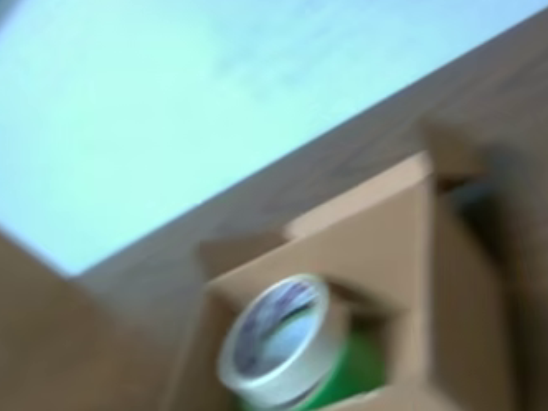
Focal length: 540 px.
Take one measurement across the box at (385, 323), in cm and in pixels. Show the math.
Real size: about 21.2 cm
Edges: (182, 353), (502, 306)
Apparent size = sqrt((502 - 182)^2 + (353 - 306)^2) = 323 px
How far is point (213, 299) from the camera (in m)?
0.41
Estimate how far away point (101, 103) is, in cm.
75.3
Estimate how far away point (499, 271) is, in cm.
36.2
